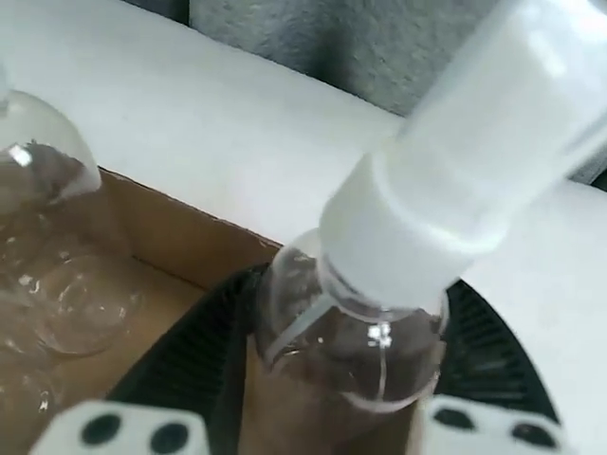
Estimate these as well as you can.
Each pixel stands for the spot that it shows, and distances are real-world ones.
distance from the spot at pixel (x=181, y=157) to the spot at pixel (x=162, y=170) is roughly 1.0 cm
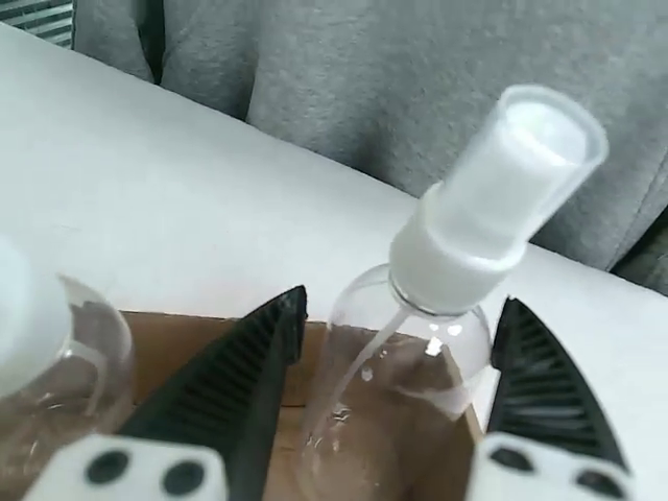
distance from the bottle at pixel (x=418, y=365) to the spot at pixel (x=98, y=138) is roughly 28.1 cm
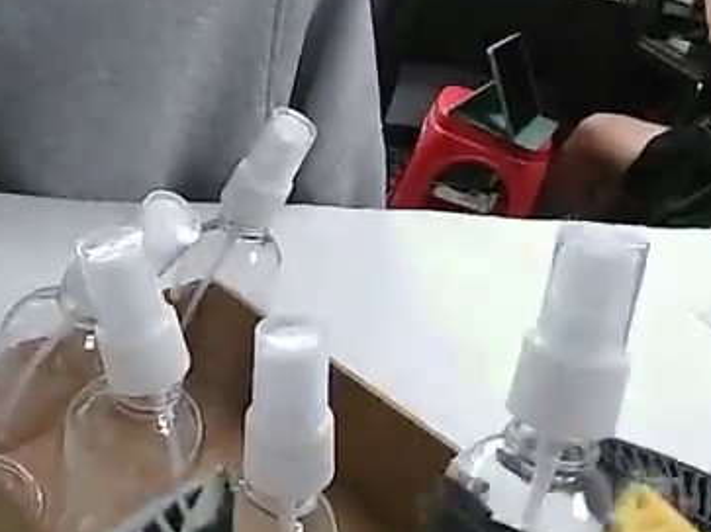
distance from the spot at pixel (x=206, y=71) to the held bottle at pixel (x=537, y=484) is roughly 38.3 cm
